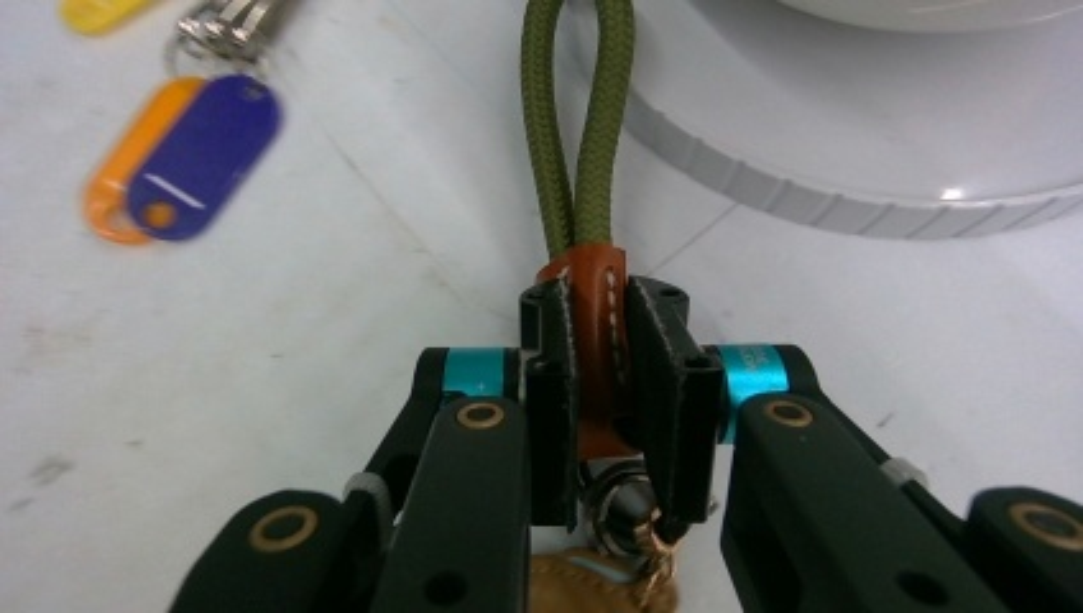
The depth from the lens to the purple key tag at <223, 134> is 138 mm.
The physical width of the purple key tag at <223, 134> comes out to 22 mm.
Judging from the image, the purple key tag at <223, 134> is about 47 mm long.
